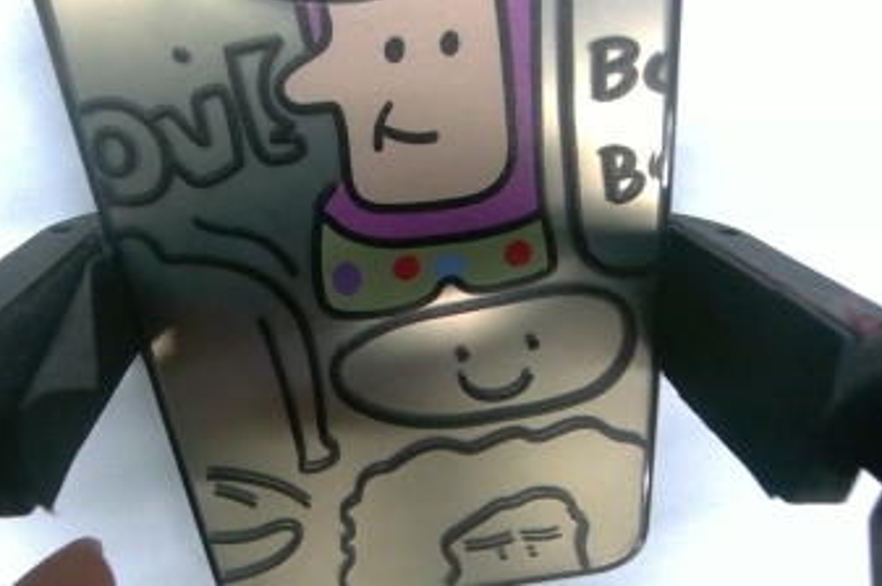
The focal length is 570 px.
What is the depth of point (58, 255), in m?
0.070
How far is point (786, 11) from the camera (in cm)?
11.0
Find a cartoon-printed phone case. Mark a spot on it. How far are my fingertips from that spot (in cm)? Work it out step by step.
Where the fingertips would meet: at (389, 247), depth ≈ 10.8 cm
Cartoon-printed phone case: at (372, 129), depth ≈ 7.1 cm
Forward = object depth - fingertip depth = 7.1 - 10.8 = -3.7 cm
Right of the fingertips ≈ -0.4 cm
Down from the fingertips ≈ -1.3 cm
Total distance = √(forward² + right² + down²) = √((-3.7)² + (-0.4)² + (-1.3)²) = 3.9 cm
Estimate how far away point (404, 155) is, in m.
0.072
